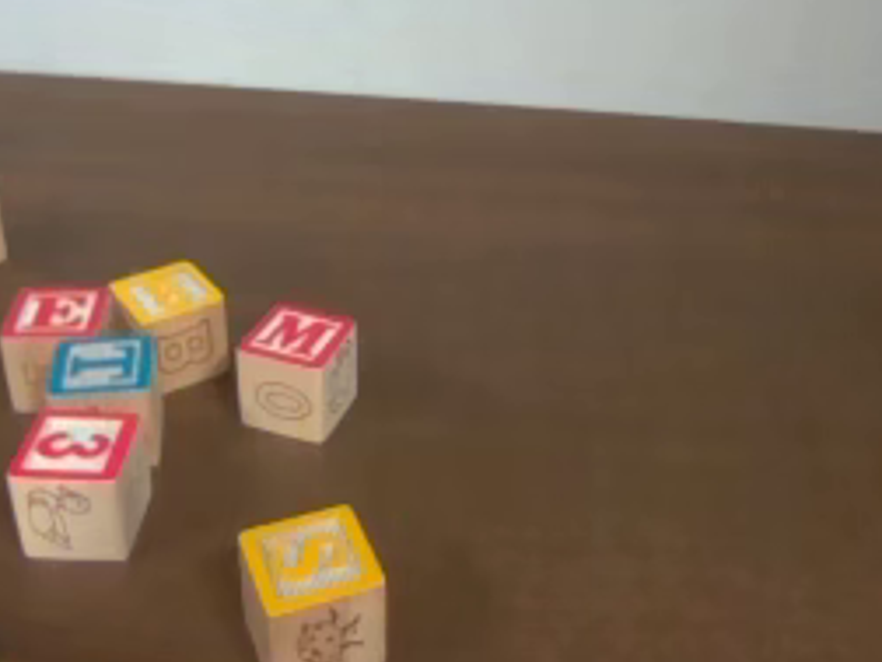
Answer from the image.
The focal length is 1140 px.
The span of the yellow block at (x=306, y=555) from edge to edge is 3.0 centimetres.
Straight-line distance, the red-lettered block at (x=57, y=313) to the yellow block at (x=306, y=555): 14.3 centimetres.
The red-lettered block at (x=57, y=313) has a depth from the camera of 37.7 centimetres.
